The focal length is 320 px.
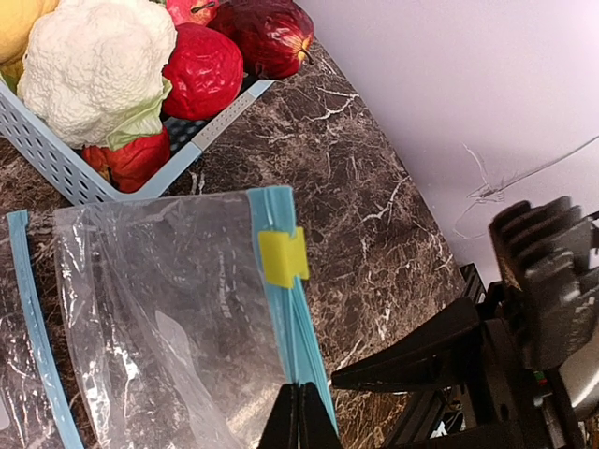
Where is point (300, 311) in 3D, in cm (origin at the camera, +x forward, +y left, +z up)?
(8.5, -0.3, -2.3)

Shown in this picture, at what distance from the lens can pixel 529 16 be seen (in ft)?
1.165

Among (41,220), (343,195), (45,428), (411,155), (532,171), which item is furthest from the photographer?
(411,155)

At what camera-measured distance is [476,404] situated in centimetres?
13.2

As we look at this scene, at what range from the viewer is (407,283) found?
1.388ft

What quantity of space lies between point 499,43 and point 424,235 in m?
0.370

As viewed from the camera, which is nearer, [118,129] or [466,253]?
[118,129]

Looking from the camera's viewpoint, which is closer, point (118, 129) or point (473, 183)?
point (118, 129)

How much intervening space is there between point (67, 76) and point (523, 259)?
0.193 meters

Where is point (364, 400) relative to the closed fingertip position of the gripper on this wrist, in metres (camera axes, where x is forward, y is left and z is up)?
(0.213, -0.076, -0.135)

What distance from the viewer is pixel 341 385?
0.151 m

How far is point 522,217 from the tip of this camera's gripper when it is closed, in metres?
0.084

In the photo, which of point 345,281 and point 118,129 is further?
point 345,281

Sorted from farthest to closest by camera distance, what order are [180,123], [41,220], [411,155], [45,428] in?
[411,155] > [180,123] > [41,220] > [45,428]

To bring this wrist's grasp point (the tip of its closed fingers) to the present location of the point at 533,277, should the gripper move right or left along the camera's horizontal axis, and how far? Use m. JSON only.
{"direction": "right", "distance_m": 0.053}

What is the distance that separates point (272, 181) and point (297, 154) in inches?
2.44

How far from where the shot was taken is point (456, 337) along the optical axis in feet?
0.426

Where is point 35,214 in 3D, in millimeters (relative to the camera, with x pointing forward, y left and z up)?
(186, 190, 8)

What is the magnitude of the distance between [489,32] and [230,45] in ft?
1.614

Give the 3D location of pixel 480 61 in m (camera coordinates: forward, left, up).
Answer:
(0.446, -0.333, 0.289)

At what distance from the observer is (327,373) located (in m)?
0.291

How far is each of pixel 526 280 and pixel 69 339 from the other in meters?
0.245

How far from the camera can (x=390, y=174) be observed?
1.651 ft

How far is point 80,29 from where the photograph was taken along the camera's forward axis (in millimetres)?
115

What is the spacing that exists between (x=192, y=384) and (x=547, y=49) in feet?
2.194

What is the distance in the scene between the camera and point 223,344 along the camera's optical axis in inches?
9.51

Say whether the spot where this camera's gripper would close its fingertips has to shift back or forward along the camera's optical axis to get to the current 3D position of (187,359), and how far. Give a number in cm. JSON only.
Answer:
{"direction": "forward", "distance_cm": 12.7}
